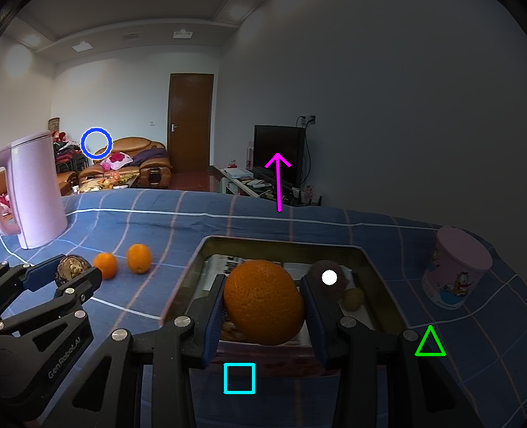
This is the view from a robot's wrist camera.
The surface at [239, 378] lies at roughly 13.6 cm from the camera.
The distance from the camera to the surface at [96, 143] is 303.0 cm.
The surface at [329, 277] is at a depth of 20.4 cm.
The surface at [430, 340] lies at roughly 15.5 cm from the camera.
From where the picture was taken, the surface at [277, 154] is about 173.9 cm away.
